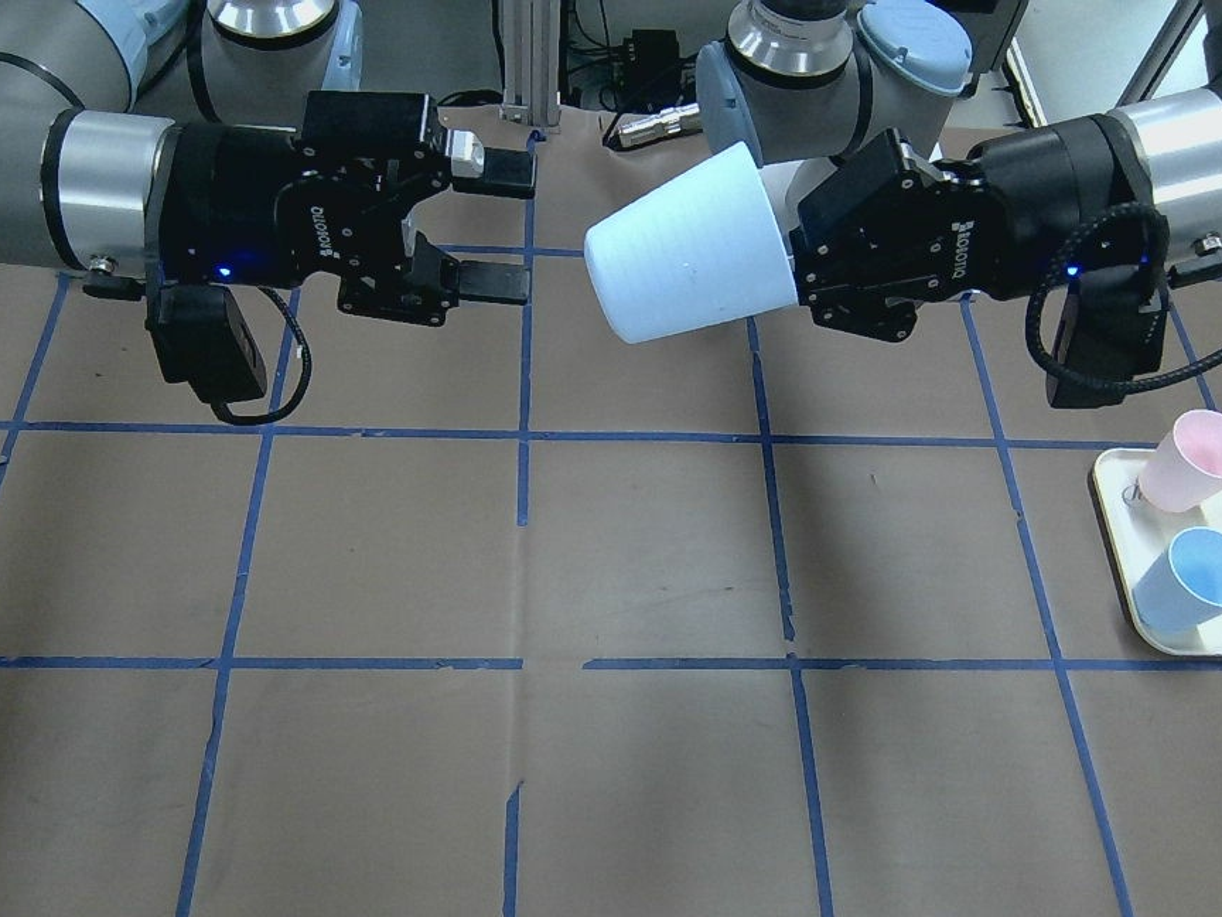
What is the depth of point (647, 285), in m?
0.446
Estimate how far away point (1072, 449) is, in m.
0.990
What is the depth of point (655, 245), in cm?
44.1
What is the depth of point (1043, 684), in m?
0.866
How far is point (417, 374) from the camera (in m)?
0.997
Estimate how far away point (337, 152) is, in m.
0.427
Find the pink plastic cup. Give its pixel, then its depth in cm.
(1204, 453), 94.1 cm
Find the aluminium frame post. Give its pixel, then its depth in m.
(532, 29), 1.092 m
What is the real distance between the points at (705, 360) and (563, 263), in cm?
19.8
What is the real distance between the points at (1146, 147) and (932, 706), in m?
0.541
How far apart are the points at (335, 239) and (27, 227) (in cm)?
13.8
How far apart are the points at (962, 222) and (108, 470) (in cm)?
79.6
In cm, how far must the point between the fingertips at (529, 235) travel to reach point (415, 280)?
6.7
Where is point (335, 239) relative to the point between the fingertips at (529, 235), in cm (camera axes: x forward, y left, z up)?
-0.8, 9.6, -0.5
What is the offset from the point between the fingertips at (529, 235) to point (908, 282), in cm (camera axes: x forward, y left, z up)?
-1.8, -18.6, -2.8
